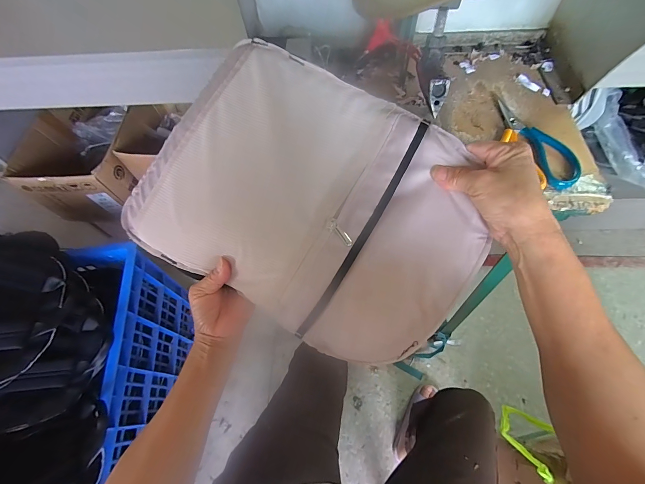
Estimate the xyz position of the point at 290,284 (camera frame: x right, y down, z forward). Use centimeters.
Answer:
(-3.4, 4.4, 31.1)

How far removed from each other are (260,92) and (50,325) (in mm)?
615

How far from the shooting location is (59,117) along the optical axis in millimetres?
1054

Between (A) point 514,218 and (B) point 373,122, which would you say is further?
(B) point 373,122

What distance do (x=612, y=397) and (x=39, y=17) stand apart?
1.897 m

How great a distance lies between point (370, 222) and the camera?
1.023 ft

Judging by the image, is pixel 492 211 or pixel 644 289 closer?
pixel 492 211

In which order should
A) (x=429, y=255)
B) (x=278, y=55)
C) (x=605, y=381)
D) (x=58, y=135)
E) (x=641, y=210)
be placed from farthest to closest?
(x=641, y=210) → (x=58, y=135) → (x=278, y=55) → (x=429, y=255) → (x=605, y=381)

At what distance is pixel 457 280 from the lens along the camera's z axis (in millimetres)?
304

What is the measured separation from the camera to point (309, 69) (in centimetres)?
35.2

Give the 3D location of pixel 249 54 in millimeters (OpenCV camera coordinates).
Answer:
(-89, -228, 363)

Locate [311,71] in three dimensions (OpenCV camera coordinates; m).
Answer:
(-0.012, -0.199, 0.350)

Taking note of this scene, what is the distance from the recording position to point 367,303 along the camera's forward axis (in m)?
0.309

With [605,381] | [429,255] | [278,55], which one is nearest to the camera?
[605,381]

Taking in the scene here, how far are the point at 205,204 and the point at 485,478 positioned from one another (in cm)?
55.9

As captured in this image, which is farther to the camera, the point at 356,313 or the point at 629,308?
the point at 629,308

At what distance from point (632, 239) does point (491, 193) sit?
1351 millimetres

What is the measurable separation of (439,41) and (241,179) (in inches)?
10.02

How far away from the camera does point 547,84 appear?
47.6cm

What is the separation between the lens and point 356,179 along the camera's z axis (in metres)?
0.321

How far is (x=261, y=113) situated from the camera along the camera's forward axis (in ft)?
1.113

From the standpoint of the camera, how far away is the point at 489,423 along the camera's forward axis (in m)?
0.526

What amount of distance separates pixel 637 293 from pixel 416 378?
0.855 metres
